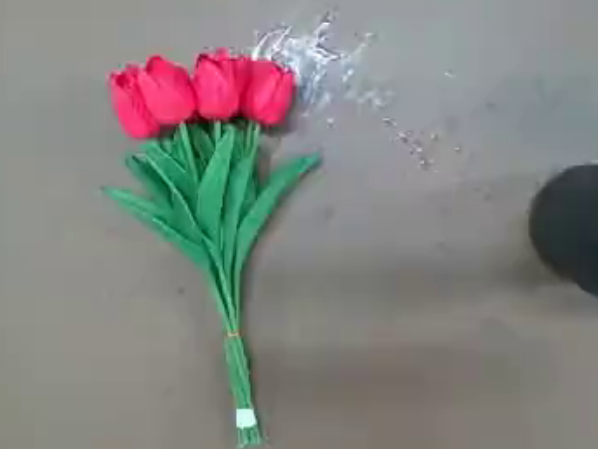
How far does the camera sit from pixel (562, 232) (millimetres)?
476

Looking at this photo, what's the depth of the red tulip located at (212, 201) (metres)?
0.537

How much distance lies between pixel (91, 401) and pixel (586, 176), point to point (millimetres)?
461

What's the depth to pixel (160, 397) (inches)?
23.6

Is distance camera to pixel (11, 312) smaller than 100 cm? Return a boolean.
True

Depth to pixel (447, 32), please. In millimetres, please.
547

